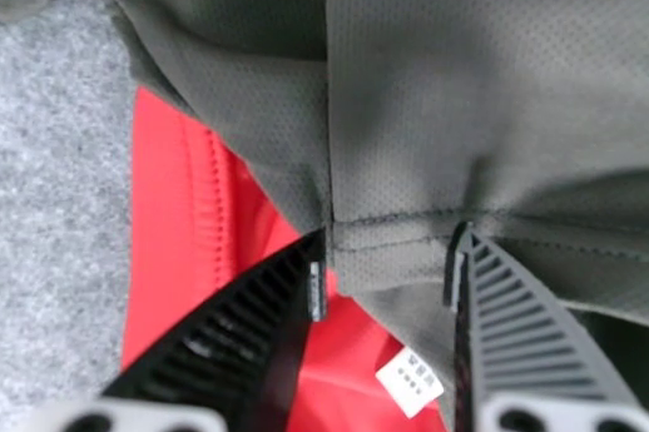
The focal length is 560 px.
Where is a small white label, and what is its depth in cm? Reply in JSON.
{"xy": [411, 380], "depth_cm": 14.7}
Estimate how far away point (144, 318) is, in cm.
15.3
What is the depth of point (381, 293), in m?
0.14
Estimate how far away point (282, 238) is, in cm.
14.9
